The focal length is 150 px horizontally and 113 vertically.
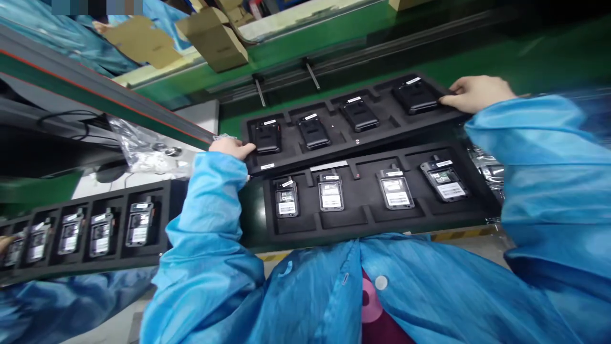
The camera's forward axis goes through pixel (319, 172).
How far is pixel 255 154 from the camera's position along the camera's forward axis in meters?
0.35

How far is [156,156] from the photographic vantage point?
0.54 m

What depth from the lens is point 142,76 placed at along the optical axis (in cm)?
100.1

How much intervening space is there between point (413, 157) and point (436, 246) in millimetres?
240

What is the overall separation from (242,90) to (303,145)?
1.971 ft

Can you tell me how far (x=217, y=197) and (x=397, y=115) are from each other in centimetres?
41.5

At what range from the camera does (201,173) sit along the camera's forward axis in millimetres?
265

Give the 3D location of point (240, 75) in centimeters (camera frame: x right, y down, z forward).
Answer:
(-41.7, -68.5, 79.2)

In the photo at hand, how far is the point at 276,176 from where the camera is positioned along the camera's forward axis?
0.40 m

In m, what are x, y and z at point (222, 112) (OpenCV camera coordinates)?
(-0.497, -0.408, 0.765)

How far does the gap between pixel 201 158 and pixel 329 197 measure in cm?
27.9

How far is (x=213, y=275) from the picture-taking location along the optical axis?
189 millimetres

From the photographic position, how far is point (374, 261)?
22.7 cm

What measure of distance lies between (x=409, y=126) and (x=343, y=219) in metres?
0.29

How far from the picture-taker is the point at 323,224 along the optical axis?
1.143 ft

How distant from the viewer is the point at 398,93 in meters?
0.35

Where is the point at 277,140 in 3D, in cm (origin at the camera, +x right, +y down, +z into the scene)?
(-10.1, -10.2, 35.7)
